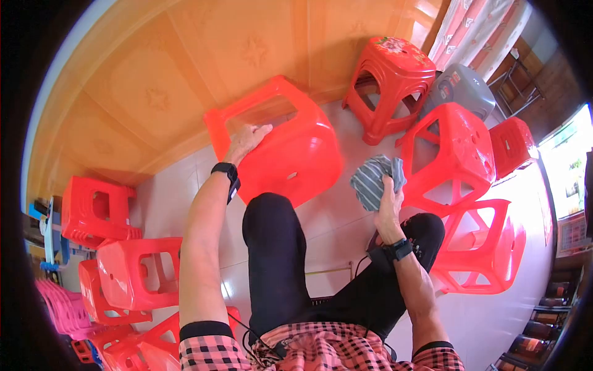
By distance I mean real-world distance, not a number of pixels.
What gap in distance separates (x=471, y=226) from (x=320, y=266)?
886 millimetres

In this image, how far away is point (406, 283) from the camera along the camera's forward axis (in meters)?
0.327

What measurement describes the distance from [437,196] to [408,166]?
40.3 centimetres

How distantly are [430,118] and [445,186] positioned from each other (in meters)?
0.448

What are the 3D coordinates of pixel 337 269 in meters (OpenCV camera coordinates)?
(0.114, 0.330, 0.776)

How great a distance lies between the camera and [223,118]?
590 mm

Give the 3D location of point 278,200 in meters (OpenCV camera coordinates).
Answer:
(-0.071, 0.015, 0.414)

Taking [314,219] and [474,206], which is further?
[314,219]

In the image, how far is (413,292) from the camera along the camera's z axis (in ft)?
1.026

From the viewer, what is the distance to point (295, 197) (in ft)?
1.834

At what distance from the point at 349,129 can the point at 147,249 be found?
3.661ft

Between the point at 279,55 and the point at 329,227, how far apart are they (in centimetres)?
77.0

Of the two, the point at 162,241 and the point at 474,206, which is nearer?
the point at 162,241

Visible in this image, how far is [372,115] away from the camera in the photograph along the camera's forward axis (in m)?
0.801

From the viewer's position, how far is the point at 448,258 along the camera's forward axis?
0.602m

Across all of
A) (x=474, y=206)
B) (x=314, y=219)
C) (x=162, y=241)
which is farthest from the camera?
(x=314, y=219)

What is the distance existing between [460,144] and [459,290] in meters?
0.672

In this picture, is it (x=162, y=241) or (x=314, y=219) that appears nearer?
(x=162, y=241)

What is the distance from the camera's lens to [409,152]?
77.5 cm

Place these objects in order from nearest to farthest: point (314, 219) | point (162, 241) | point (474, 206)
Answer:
1. point (162, 241)
2. point (474, 206)
3. point (314, 219)

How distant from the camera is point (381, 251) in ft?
1.198

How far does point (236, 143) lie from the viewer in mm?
386

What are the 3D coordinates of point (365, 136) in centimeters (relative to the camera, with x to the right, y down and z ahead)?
(28.2, -29.7, 92.4)
